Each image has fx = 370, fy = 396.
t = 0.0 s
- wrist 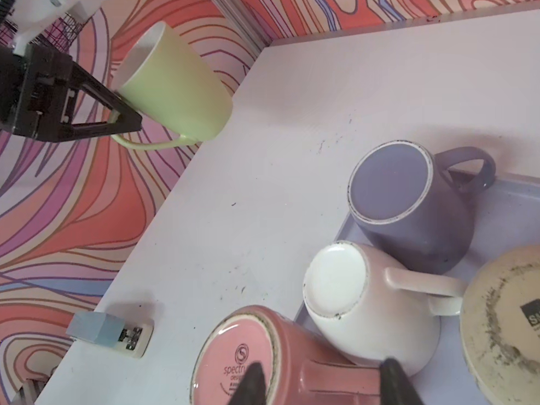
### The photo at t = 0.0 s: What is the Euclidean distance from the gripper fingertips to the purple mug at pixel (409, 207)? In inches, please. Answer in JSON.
{"estimate_in": 7.4}

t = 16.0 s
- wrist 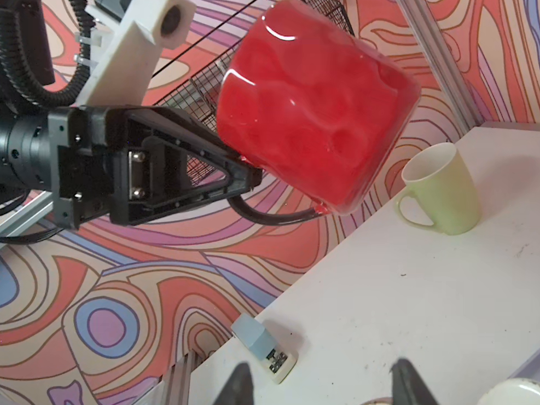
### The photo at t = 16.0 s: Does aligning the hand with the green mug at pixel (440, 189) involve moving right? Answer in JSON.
{"estimate": true}

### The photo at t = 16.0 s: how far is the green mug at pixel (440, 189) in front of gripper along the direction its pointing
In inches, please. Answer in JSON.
{"estimate_in": 14.0}

